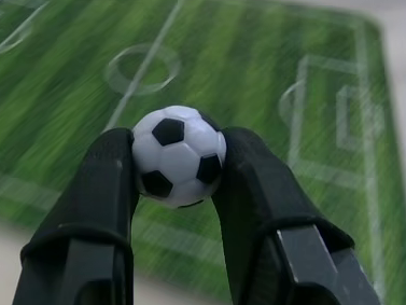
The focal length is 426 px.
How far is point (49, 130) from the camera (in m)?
0.19
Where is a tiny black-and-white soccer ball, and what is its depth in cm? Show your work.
Pixel: (176, 154)
Edge pixels: (171, 106), (190, 205)
Size in the image = √((190 - 171)² + (205 - 106)²) = 101 px
Physical size ≈ 2.2 cm
Depth = focal length × physical size / size in the image = 426 × 2.2 / 101 = 9.3 cm
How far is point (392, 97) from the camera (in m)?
0.21
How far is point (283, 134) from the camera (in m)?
0.19
